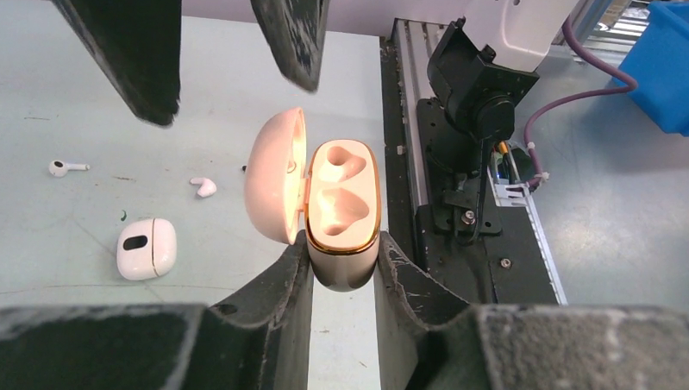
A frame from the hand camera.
Operator: the surface at <317, 361> or the surface at <404, 260> nearer to camera
Robot: surface at <404, 260>
Operator: The surface at <488, 66> is it farther from camera than the surface at <113, 53>? (Y/N)
Robot: Y
Operator: Which is closer to the camera if you compare the surface at <21, 292> and the surface at <228, 72>?
Robot: surface at <21, 292>
